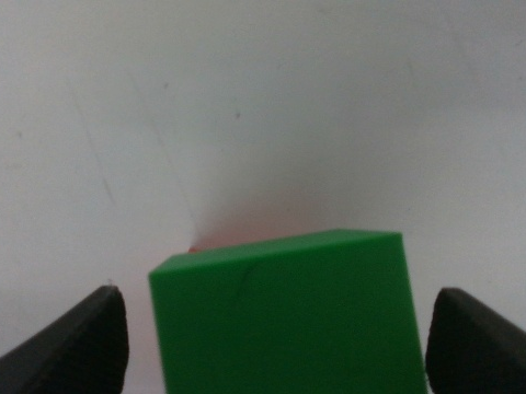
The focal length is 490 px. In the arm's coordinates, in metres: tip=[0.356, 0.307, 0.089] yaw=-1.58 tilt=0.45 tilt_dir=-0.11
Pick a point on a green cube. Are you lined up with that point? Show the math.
Green cube: pixel (282, 319)
Spot straight below the gripper: (276, 327)
Gap right in the picture: about -0.001 m
Gap up in the picture: about 0.005 m
Picture right, in the arm's axes = (cos(yaw), sin(yaw)) = (cos(-1.58), sin(-1.58)) = (-0.009, -1.000)
Picture up, in the arm's axes = (-sin(yaw), cos(yaw)) = (1.000, -0.009)
Move = gap right * picture right + gap up * picture up = -0.001 * (-0.009, -1.000) + 0.005 * (1.000, -0.009) = (0.005, 0.001) m
Goal = tip + move = (0.356, 0.307) + (0.005, 0.001) = (0.361, 0.308) m
Length of the move = sqrt(0.005^2 + 0.001^2) = 0.005 m
Lined up (within 0.02 m)? 0.005 < 0.02, so yes
